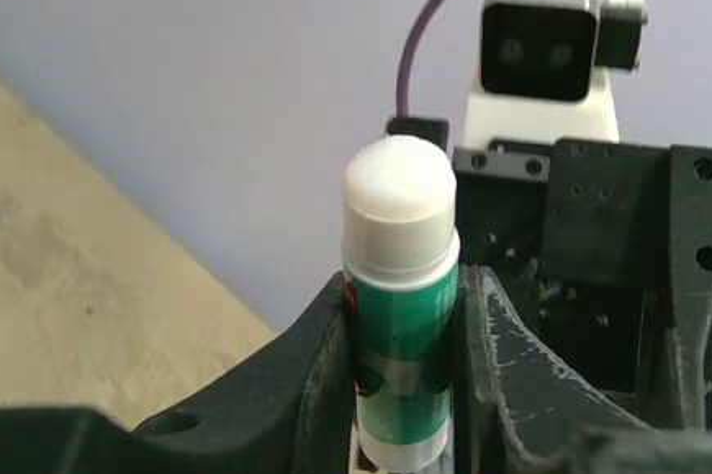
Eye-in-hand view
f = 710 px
[request] The glue stick @ 400,250 — how wide is it in reality, in cm?
[reply] 1.7
[request] Estimate the distance between the camera and the glue stick @ 400,250. Use cm.
[reply] 10.6
